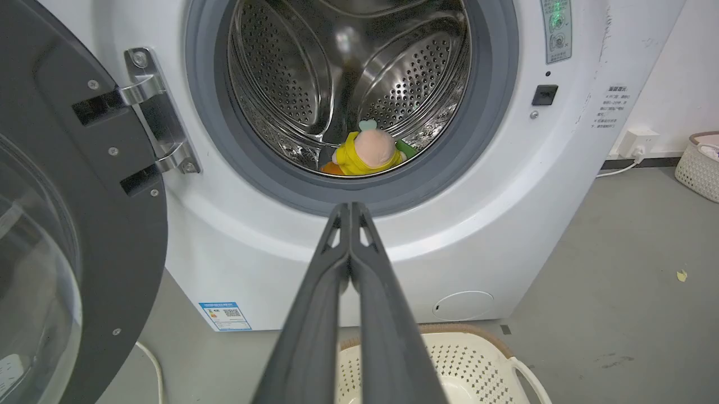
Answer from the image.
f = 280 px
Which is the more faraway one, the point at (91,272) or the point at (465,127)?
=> the point at (465,127)
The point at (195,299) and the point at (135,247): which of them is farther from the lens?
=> the point at (195,299)
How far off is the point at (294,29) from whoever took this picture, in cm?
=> around 57.7 centimeters
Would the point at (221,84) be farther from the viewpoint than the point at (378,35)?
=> nope
